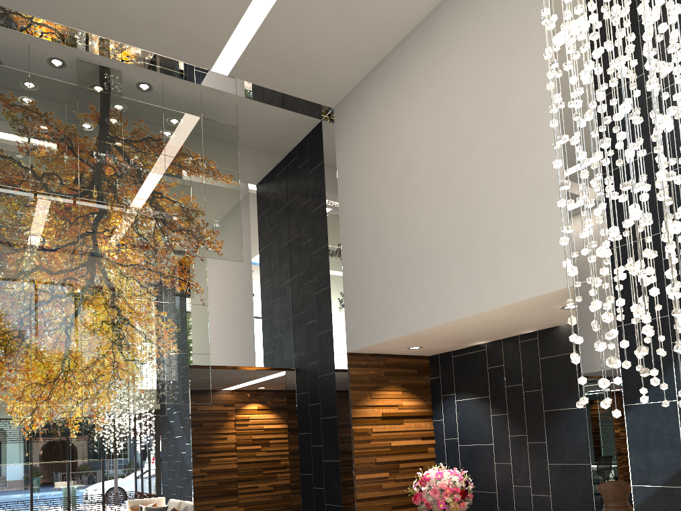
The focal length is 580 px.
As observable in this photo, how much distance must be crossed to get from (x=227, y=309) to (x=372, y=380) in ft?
7.26

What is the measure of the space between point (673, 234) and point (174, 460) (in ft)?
18.9

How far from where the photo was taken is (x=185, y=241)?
6.82 m

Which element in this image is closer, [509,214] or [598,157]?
[598,157]

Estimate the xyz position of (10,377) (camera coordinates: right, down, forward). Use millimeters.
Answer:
(-3156, 1143, 5424)

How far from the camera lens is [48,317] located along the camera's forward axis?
579 cm

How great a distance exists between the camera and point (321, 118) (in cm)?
821

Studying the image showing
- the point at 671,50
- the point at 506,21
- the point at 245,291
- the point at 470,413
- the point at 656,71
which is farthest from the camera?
the point at 245,291

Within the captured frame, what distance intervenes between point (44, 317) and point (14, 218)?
101 cm

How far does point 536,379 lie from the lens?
20.1 ft

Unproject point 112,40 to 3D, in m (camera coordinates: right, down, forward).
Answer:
(-2.34, -2.14, 6.63)

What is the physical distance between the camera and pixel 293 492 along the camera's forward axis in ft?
25.4

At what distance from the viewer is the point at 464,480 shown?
6.74 metres

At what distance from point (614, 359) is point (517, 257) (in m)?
2.59

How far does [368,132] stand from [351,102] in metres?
0.61

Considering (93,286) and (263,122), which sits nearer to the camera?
(93,286)

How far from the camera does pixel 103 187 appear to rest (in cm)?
652

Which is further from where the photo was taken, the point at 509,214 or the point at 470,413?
the point at 470,413

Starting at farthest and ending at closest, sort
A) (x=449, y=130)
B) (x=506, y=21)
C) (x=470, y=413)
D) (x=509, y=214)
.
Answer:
(x=470, y=413) > (x=449, y=130) > (x=506, y=21) > (x=509, y=214)

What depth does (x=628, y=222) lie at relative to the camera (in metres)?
2.61

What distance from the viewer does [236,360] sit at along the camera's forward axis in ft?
25.2

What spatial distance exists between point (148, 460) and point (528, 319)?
15.3ft

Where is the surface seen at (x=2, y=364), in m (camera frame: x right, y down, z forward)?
(-3.22, 1.01, 5.43)
